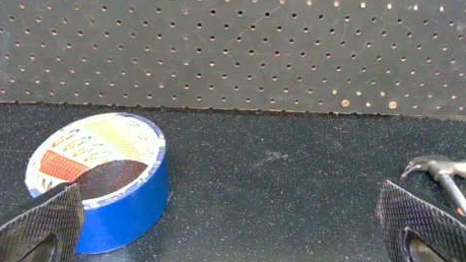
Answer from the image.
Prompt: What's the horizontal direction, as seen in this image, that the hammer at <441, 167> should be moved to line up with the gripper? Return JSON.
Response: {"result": "left"}

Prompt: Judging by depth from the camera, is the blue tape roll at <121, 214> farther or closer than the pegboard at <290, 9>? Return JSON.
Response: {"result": "closer"}

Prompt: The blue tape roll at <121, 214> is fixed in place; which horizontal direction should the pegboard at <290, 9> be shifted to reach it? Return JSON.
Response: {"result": "left"}

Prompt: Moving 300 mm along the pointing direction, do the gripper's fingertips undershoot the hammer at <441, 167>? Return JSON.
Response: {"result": false}

